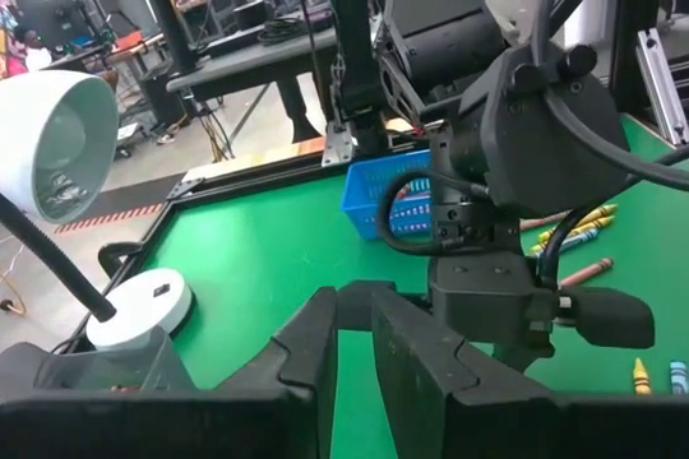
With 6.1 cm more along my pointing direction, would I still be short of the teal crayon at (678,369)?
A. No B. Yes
B. Yes
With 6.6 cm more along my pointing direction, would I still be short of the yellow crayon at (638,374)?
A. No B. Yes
B. Yes
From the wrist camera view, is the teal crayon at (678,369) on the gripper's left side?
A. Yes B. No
B. No
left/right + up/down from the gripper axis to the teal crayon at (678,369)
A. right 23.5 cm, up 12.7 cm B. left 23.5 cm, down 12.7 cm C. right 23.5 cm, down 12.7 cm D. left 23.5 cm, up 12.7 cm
C. right 23.5 cm, down 12.7 cm
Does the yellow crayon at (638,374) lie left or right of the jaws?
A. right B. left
A. right
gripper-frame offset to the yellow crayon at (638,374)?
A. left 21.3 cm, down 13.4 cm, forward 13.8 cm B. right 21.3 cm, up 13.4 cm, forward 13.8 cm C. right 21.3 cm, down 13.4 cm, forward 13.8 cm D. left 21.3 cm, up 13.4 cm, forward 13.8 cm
C. right 21.3 cm, down 13.4 cm, forward 13.8 cm
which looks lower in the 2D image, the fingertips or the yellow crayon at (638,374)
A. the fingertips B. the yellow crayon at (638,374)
B. the yellow crayon at (638,374)
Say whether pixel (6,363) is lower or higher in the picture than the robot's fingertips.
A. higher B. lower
B. lower
